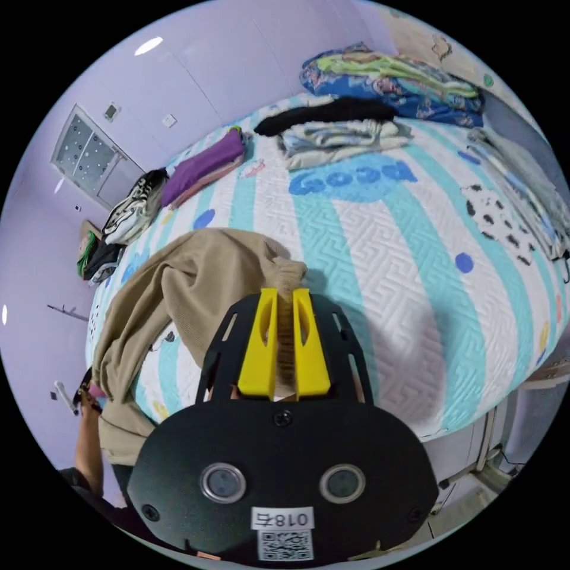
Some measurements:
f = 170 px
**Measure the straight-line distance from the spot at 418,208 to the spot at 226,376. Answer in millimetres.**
300

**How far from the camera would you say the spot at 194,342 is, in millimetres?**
200

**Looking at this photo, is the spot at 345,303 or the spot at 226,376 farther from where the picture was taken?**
spot at 345,303

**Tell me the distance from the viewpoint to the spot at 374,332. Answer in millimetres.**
152

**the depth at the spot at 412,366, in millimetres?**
127

